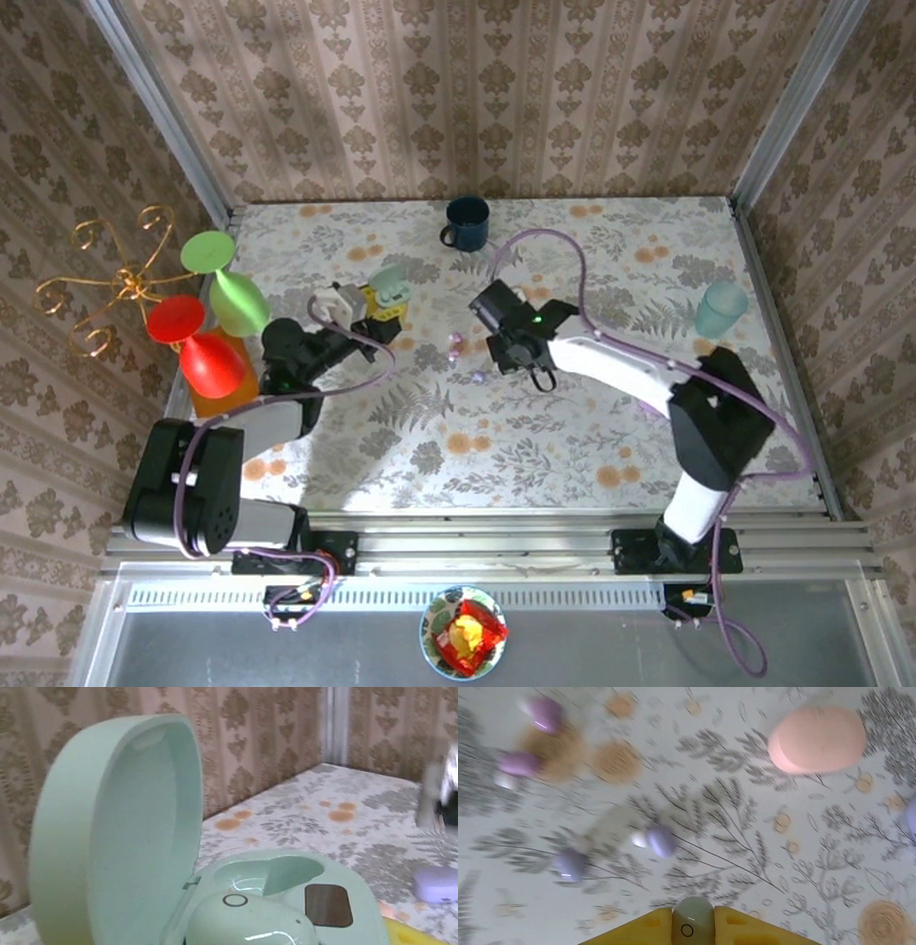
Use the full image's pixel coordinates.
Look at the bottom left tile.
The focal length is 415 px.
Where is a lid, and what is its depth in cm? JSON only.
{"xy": [117, 846], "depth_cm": 6.9}
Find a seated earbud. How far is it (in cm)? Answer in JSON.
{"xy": [253, 942], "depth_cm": 6.0}
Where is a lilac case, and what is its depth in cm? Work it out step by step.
Position in the image: (440, 885)
Endpoints: (439, 867), (442, 903)
Apparent size = sqrt((442 - 439)^2 + (903 - 867)^2) = 36 px
Real size: about 4.0 cm
Depth = focal length * real size / apparent size = 415 * 4.0 / 36 = 46.1 cm
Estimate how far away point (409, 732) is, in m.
0.83
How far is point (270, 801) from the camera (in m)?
0.74
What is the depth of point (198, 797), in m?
0.10
